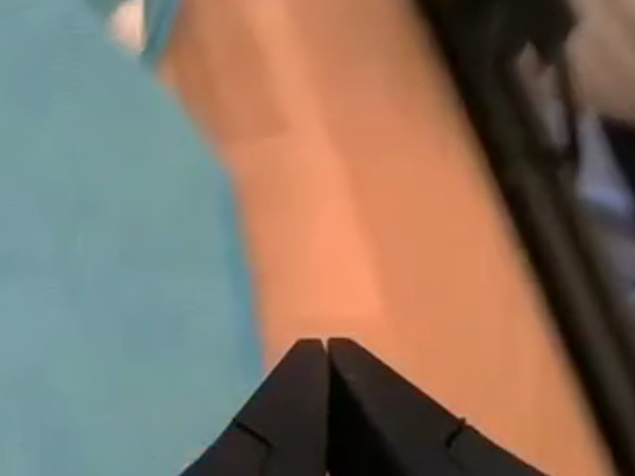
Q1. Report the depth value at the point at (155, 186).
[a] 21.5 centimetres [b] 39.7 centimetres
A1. [a] 21.5 centimetres

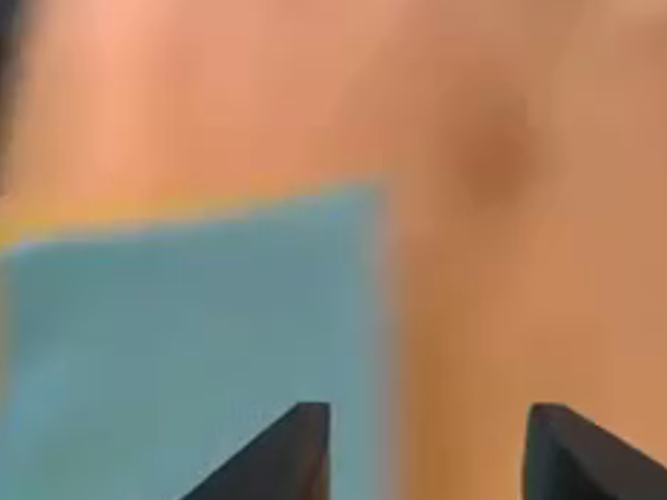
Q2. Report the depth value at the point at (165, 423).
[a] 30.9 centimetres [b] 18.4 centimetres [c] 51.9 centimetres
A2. [a] 30.9 centimetres

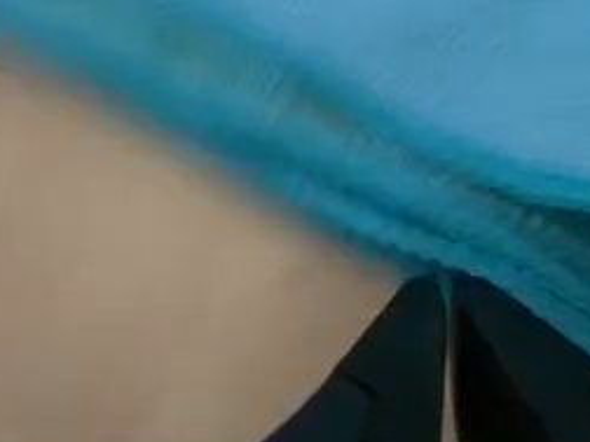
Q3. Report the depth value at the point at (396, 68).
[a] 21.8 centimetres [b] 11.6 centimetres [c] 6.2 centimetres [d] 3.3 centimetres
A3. [b] 11.6 centimetres

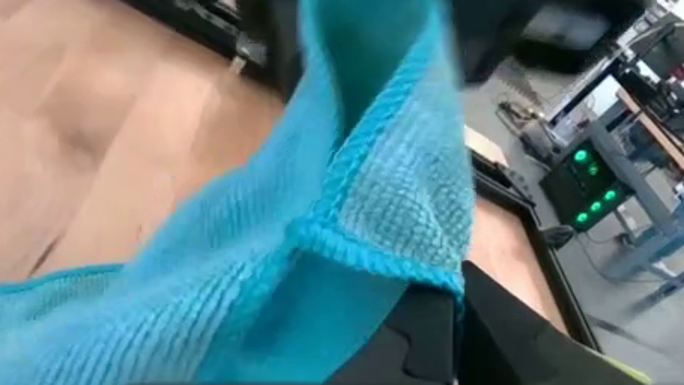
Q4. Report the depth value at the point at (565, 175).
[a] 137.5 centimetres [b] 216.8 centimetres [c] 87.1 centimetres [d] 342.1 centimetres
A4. [d] 342.1 centimetres

